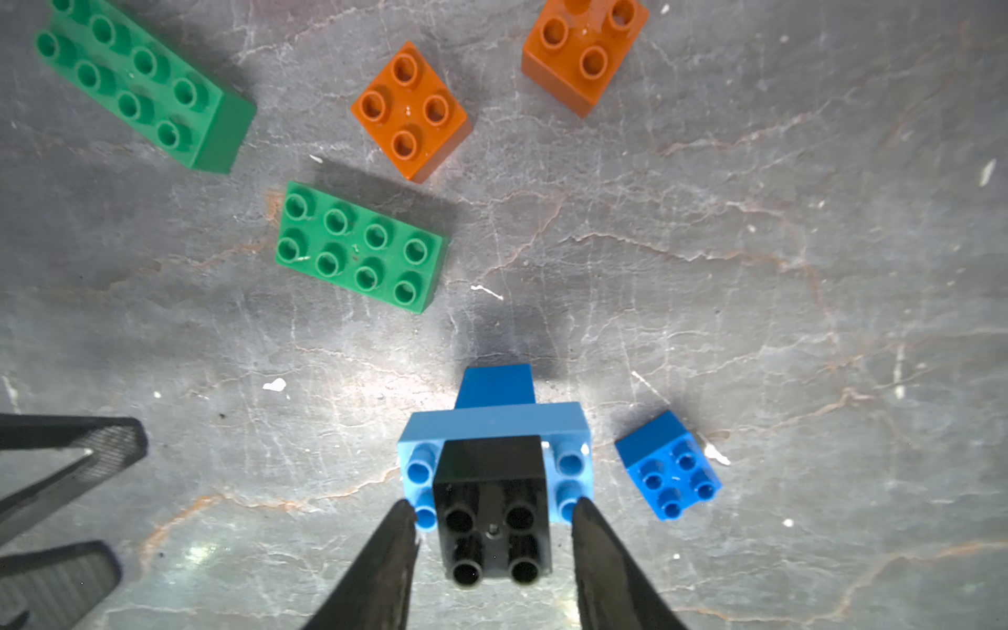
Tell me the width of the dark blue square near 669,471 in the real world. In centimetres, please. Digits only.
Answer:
3.1
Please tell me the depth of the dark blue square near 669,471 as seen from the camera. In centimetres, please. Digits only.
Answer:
15.7
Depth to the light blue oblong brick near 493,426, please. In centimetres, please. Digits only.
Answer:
12.0
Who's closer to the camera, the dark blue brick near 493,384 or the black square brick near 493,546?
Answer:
black square brick
